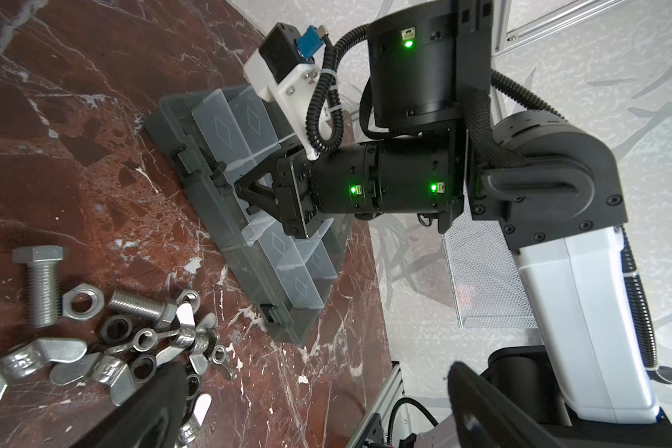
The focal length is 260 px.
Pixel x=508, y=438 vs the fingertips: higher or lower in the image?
Pixel x=508, y=438 is lower in the image.

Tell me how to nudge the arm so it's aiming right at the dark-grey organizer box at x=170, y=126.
Shift 0.133 m to the left and 0.061 m up.

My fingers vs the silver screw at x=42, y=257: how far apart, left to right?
0.179 m to the left or so.

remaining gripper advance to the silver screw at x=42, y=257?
The silver screw at x=42, y=257 is 0.084 m ahead.

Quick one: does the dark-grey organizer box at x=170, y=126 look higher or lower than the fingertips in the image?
In the image, the dark-grey organizer box at x=170, y=126 appears higher than the fingertips.

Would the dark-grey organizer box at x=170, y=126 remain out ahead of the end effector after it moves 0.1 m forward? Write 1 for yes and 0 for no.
1

